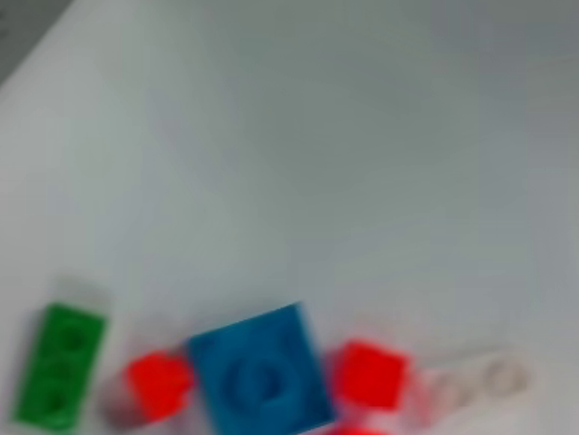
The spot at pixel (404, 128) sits 267 mm from the camera.
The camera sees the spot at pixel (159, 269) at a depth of 244 mm.
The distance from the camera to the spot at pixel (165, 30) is 258 mm.
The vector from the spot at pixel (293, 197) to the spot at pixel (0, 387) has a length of 93 mm.
